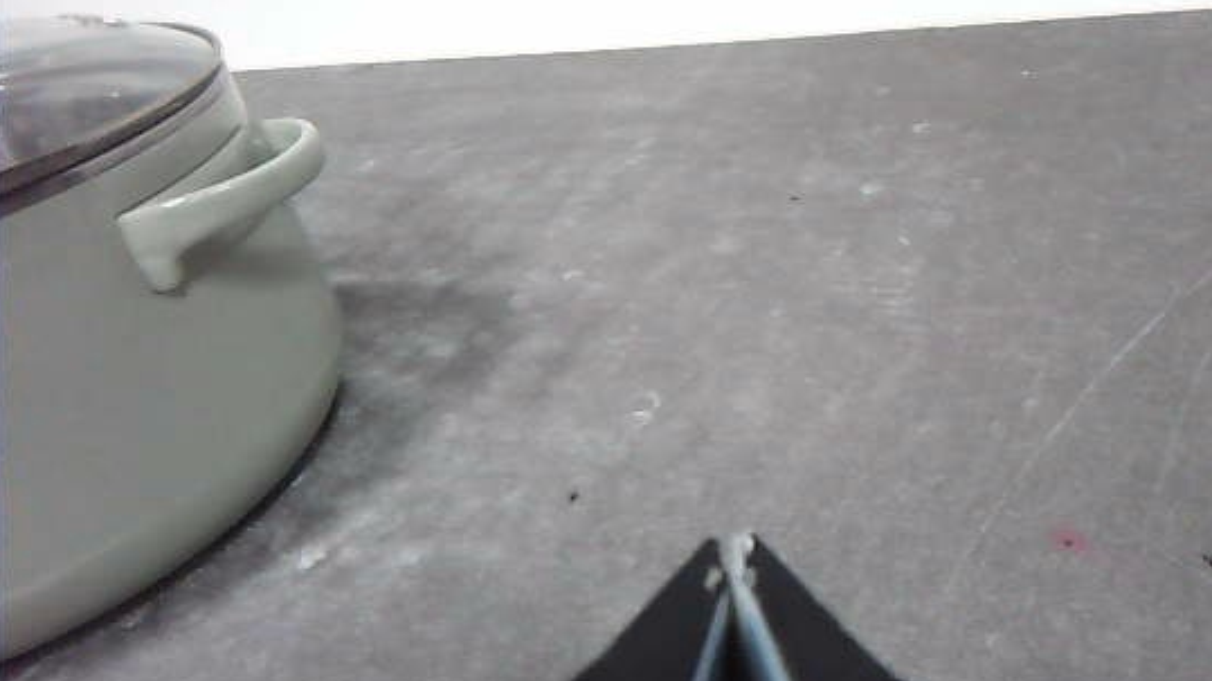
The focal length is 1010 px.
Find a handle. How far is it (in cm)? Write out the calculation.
Pixel: (163, 225)
Endpoints: (136, 260), (319, 137)
Size in the image = √((319 − 136)² + (260 − 137)²) = 220 px
True size ≈ 6.2 cm
Distance = focal length × true size ÷ size in the image = 1010 × 6.2 ÷ 220 = 28.5 cm
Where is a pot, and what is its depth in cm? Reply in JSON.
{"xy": [167, 304], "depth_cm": 29.1}
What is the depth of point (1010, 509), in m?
0.309
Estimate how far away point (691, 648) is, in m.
0.096
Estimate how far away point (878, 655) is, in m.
0.271
